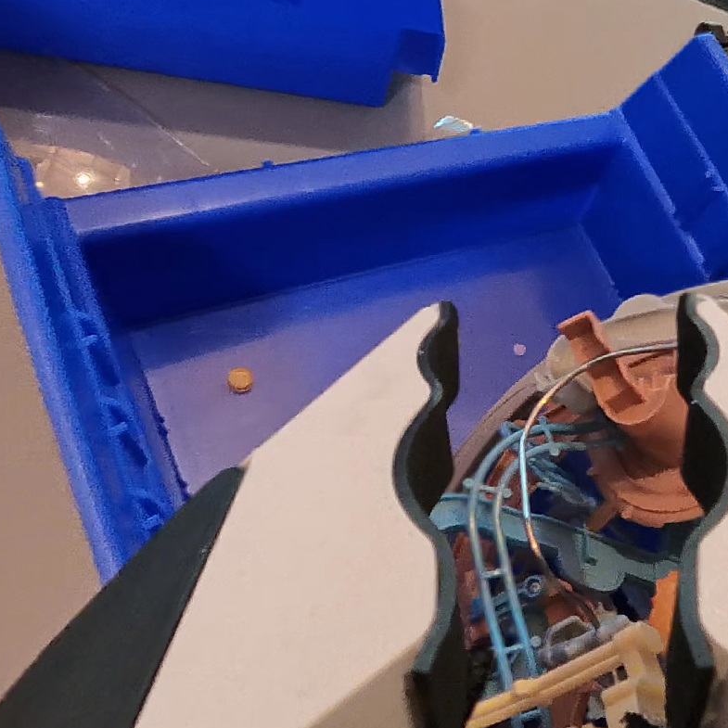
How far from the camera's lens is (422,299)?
0.972 ft

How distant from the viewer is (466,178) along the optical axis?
268 millimetres

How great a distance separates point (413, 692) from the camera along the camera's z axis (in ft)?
0.23

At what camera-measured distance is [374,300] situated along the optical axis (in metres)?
0.29

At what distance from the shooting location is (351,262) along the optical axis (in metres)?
0.29

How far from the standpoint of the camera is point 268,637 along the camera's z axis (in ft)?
0.25

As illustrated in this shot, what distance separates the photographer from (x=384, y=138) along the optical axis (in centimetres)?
33.2
